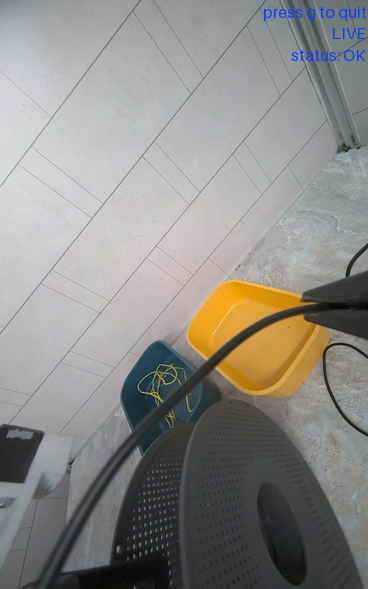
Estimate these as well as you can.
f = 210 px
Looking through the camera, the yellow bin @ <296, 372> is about 26.7 cm away.
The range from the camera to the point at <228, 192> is 51.8 cm.
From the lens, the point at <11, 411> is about 52.7 cm away.
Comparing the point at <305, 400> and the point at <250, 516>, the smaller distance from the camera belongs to the point at <250, 516>.
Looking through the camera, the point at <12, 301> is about 43.9 cm away.
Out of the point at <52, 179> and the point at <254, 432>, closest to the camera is the point at <254, 432>.
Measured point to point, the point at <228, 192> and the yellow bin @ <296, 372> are 45.0 cm apart.
